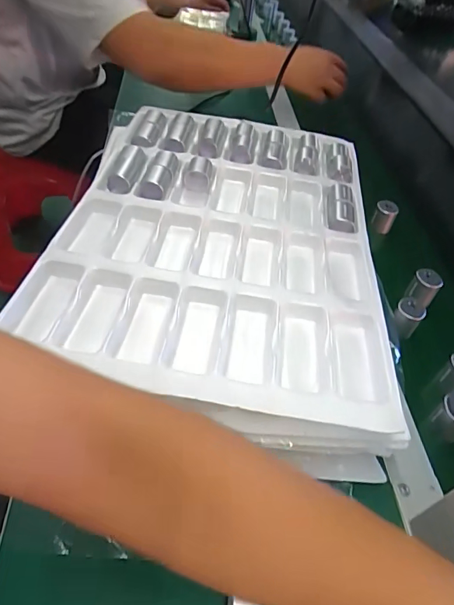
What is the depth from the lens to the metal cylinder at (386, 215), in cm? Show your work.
Opposite edges: (389, 200), (379, 234)
Actual size across the line of sight ≈ 5.1 cm
Size in pixels = sqrt((389 - 379)^2 + (234 - 200)^2) = 35 px
Focal length ≈ 430 px
Distance = focal length * actual size / size in pixels = 430 * 5.1 / 35 = 62.7 cm
